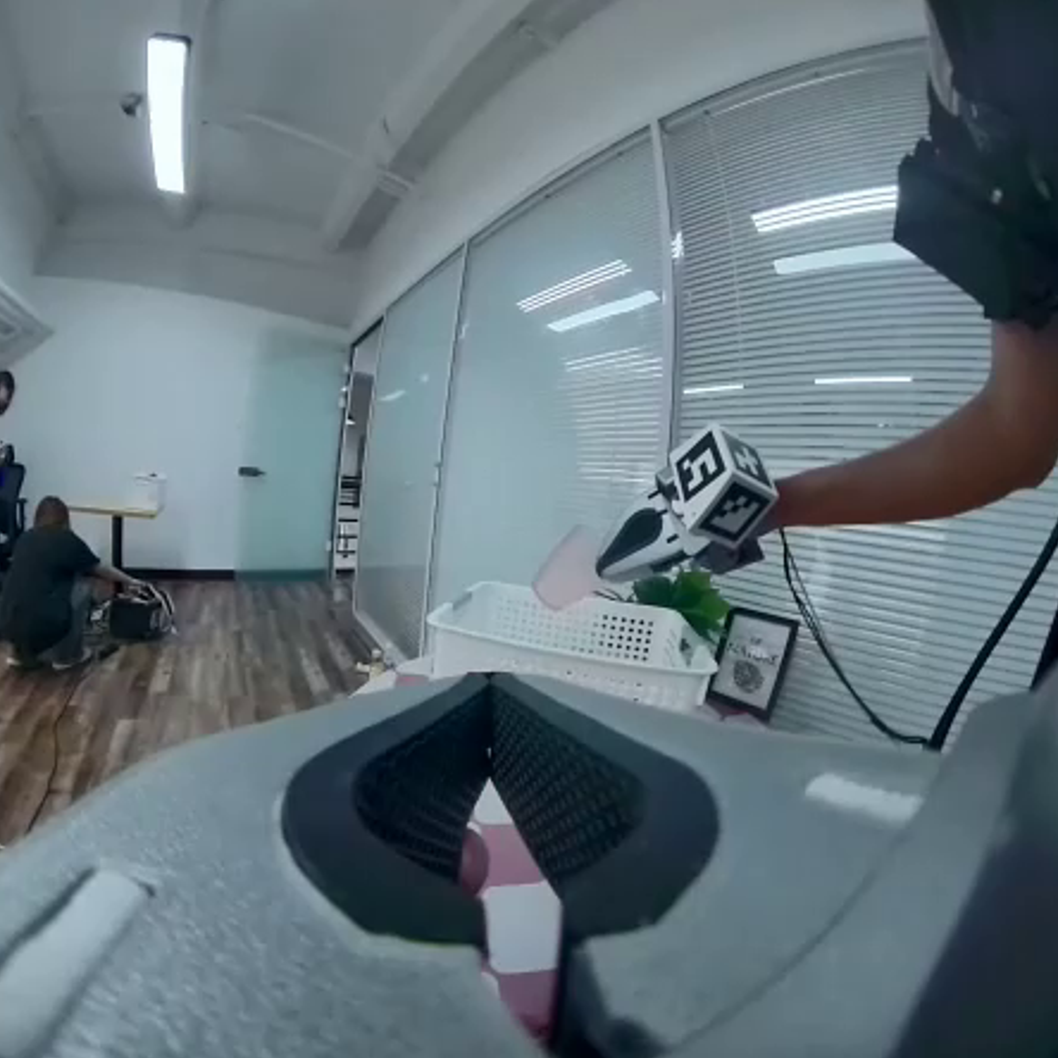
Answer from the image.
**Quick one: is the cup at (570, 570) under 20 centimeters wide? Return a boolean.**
true

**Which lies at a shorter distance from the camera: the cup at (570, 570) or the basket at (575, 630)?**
Closer: the cup

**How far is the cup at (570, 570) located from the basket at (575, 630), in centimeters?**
Looks like 24.7 centimeters.

